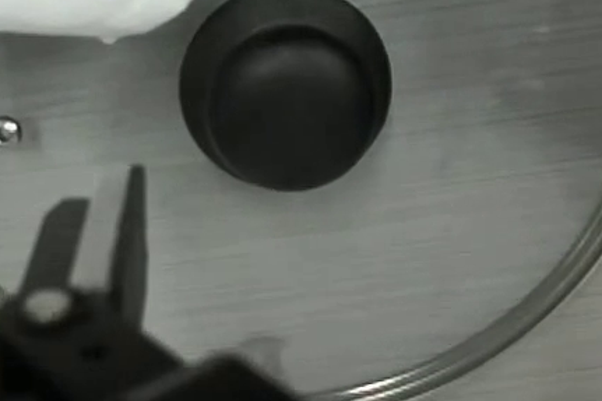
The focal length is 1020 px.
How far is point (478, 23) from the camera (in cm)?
31.5
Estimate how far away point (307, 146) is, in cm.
26.0
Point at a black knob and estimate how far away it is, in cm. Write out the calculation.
Position in the image: (287, 57)
Opposite edges: (199, 28), (371, 143)
Size in pixels = √((371 - 199)² + (143 - 28)²) = 207 px
True size ≈ 5.5 cm
Distance = focal length × true size / size in pixels = 1020 × 5.5 / 207 = 27.1 cm
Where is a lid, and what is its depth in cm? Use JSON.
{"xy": [404, 162], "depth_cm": 32.8}
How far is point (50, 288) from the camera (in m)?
0.118
